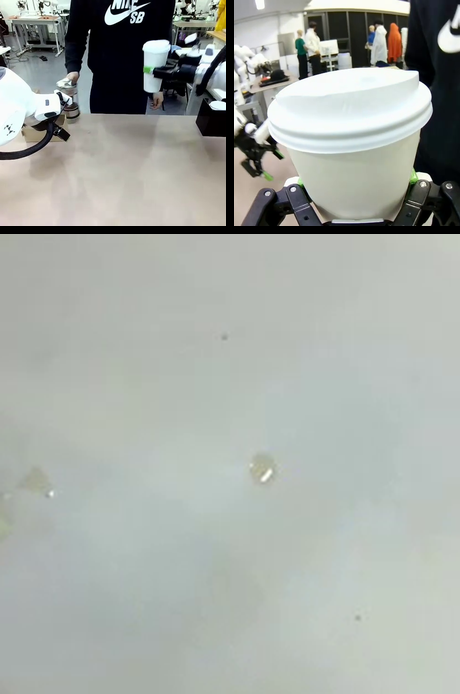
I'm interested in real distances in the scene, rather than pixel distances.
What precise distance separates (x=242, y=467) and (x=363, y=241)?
86 millimetres

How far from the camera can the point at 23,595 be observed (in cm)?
23.5

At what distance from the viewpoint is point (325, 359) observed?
0.250m

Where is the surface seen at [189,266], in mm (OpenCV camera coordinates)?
(-12, -64, 254)

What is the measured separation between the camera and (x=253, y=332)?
25.1 centimetres

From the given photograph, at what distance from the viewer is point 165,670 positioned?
23.3 cm

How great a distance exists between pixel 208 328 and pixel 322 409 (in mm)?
43

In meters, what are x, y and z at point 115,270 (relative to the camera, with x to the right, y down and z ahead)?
(-0.035, -0.063, 0.253)

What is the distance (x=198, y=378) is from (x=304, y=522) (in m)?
0.055

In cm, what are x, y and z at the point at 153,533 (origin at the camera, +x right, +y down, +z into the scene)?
(-2.3, 2.1, 24.0)

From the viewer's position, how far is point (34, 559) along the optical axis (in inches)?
9.33

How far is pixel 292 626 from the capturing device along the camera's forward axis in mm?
237

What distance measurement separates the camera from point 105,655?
233mm

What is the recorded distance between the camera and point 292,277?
25.5 centimetres

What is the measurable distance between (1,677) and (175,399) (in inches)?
3.98

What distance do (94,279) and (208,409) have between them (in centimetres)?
5.7

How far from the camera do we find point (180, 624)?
0.772ft

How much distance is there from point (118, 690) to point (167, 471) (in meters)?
0.068
